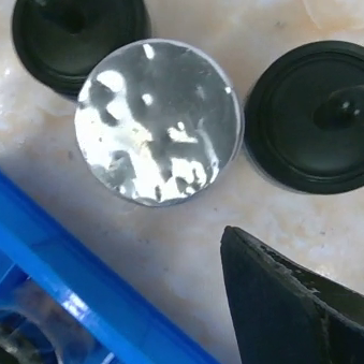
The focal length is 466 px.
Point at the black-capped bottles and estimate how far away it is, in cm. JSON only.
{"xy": [325, 116], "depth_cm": 16.3}
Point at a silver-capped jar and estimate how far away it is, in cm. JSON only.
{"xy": [157, 120], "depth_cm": 15.5}
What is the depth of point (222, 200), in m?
0.298
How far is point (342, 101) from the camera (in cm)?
14.7
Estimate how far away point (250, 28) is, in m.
0.293
